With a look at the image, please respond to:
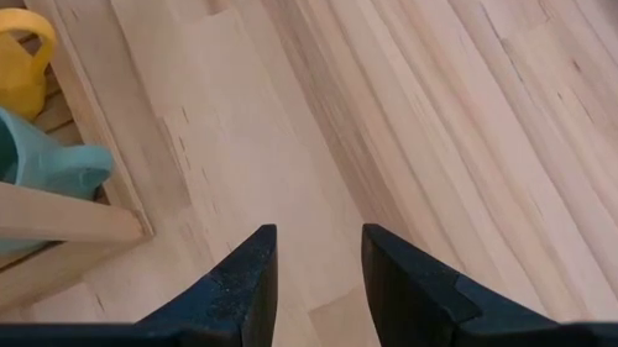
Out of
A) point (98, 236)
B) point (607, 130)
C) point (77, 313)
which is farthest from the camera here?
point (607, 130)

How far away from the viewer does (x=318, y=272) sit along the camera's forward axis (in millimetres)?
291

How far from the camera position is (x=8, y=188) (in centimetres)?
14.3

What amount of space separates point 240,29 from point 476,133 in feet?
0.665

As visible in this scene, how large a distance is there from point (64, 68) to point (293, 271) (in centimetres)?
22.9

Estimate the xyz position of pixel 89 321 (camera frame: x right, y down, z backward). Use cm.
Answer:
(-15.4, 10.4, -27.5)

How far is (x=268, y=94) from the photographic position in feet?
1.027

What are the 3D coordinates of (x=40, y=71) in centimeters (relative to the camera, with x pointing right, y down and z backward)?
(-18.9, -7.2, -27.2)

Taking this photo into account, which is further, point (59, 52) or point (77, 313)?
point (59, 52)

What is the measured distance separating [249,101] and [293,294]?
0.148 m

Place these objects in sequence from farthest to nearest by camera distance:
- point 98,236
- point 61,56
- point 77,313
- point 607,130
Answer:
point 607,130
point 61,56
point 77,313
point 98,236

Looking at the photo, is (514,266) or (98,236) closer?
(98,236)

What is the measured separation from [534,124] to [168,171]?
0.928 ft

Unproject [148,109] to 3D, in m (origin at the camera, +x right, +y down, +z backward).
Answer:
(-0.124, -0.050, -0.305)

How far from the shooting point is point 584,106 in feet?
1.067

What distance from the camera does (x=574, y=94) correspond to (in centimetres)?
32.7

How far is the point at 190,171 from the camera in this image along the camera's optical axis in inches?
11.75

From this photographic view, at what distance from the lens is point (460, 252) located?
0.299 m

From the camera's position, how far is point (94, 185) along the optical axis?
0.255m

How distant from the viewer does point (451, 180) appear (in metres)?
0.308

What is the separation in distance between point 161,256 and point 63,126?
0.124m

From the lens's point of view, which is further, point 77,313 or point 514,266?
point 514,266

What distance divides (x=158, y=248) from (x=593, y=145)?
13.30 inches
